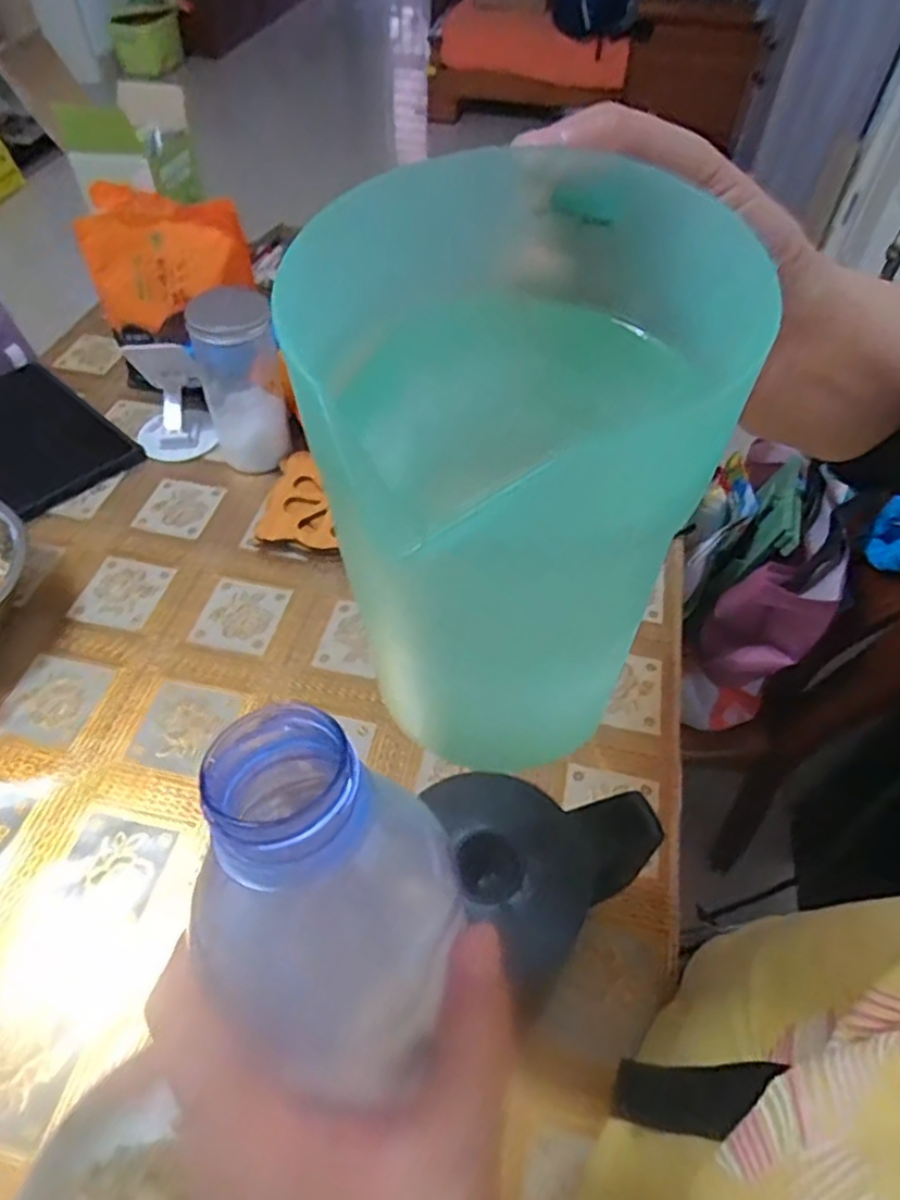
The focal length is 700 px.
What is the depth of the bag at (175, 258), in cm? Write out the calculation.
Endpoints: (81, 253), (250, 253)
Physical span ≈ 19.3 cm
Span in the image = 250 - 81 = 169 px
Distance from the camera = focal length × physical span / span in the image = 700 × 19.3 / 169 = 79.9 cm
